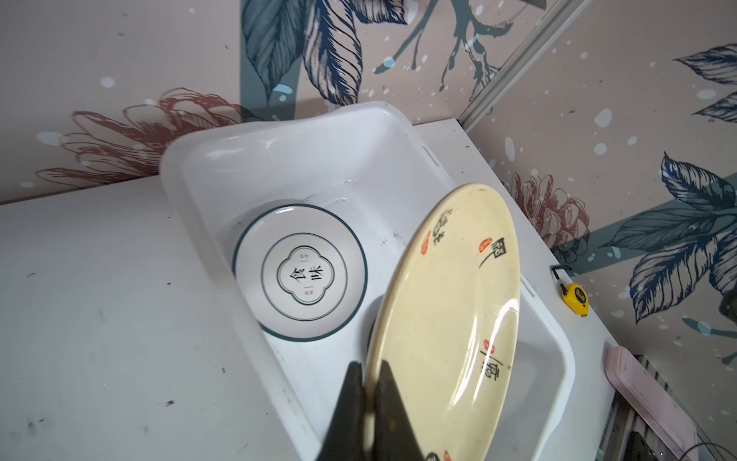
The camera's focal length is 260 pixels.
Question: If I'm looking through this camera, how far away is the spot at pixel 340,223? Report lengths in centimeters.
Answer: That's 40.5 centimeters.

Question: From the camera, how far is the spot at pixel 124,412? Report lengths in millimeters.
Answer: Its depth is about 247 millimeters.

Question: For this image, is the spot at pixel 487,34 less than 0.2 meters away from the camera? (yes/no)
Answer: no

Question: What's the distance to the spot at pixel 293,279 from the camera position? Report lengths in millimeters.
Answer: 350 millimeters from the camera.

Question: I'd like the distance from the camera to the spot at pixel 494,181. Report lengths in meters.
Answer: The camera is 0.705 meters from the spot at pixel 494,181.

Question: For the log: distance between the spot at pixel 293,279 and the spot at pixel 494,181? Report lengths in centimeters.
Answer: Roughly 59.9 centimeters in a straight line.

